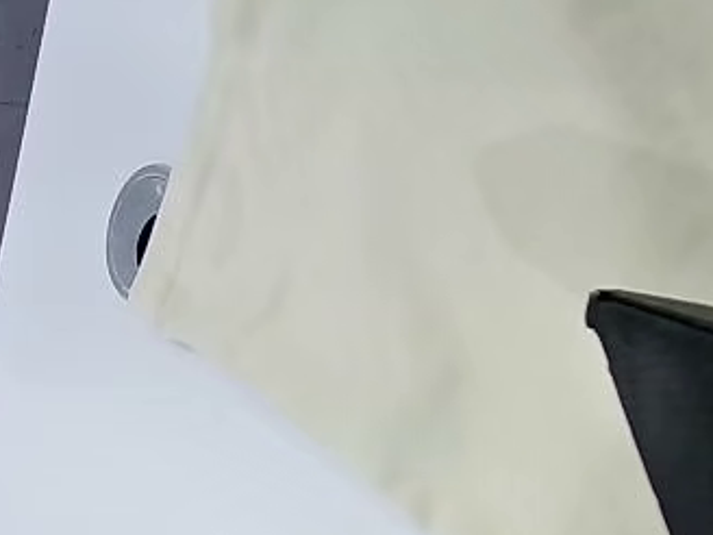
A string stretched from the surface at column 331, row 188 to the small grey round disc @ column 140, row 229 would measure 12.3 cm.
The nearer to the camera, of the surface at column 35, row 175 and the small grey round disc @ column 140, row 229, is the small grey round disc @ column 140, row 229.
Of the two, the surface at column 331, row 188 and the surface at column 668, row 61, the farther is the surface at column 331, row 188.
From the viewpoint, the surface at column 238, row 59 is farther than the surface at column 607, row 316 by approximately 17.9 cm.
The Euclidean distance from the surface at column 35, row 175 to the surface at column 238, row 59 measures 18.8 cm.
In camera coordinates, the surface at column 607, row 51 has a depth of 16.7 cm.
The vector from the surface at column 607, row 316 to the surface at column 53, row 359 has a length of 32.4 cm.
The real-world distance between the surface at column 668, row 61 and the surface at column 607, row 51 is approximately 1.5 cm.
